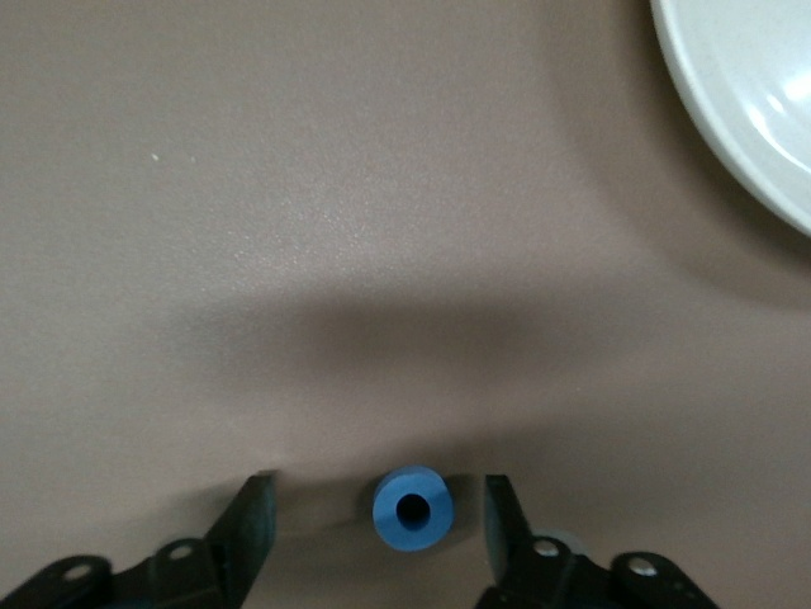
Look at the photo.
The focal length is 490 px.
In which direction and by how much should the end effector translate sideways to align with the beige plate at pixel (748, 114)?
right: 11.6 cm
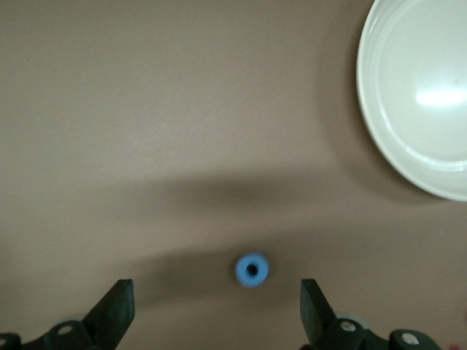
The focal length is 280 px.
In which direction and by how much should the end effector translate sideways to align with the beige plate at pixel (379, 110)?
right: 12.5 cm
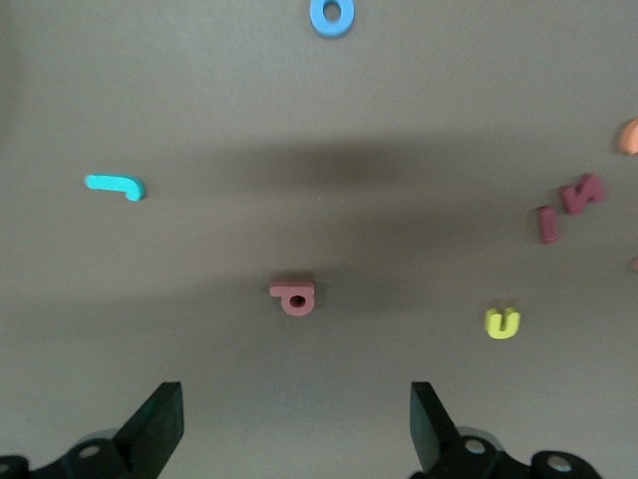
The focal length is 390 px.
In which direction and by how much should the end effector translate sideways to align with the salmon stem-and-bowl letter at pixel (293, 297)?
left: 1.1 cm
